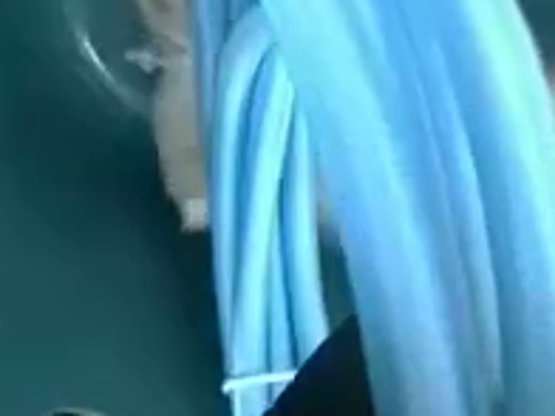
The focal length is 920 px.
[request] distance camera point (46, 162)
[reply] 22.6 cm
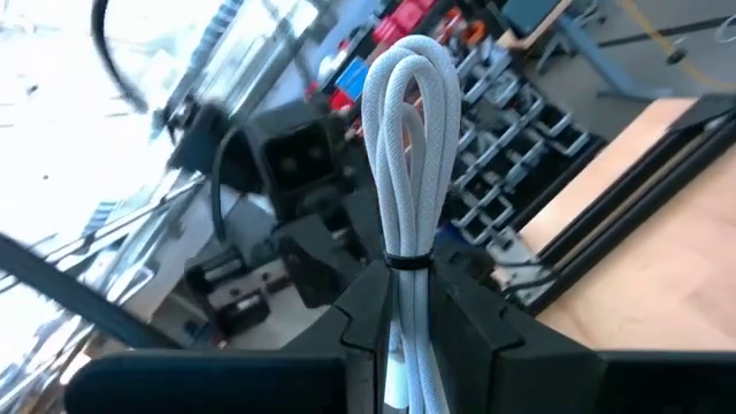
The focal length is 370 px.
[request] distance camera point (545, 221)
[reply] 60.5 cm
